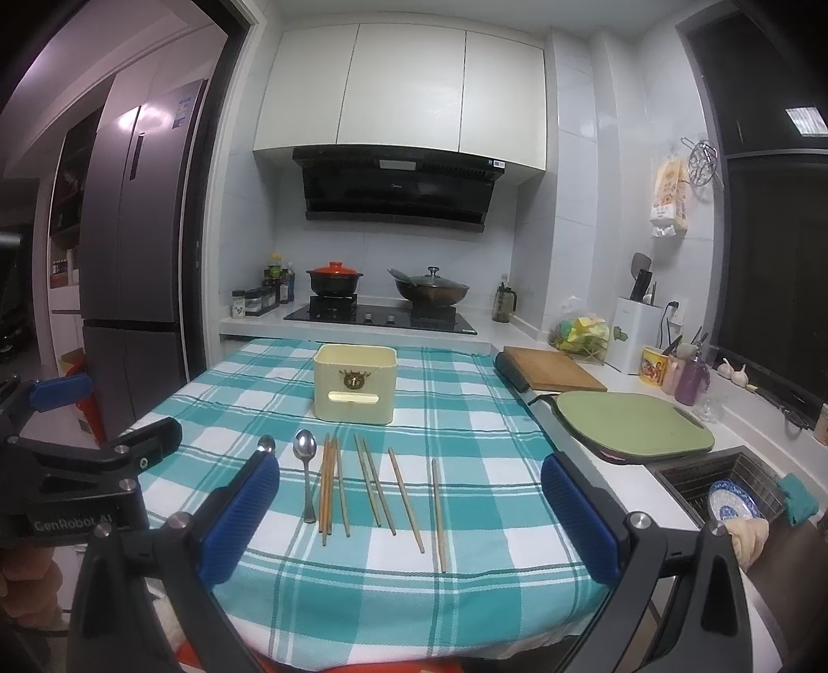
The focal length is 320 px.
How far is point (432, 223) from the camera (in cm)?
150.6
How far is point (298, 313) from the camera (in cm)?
125.6
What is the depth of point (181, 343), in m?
1.02
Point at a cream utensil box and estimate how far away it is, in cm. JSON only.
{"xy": [355, 379], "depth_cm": 58.8}
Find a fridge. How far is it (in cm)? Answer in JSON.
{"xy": [148, 295], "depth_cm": 96.3}
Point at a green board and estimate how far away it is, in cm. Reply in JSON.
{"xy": [625, 426], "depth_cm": 51.4}
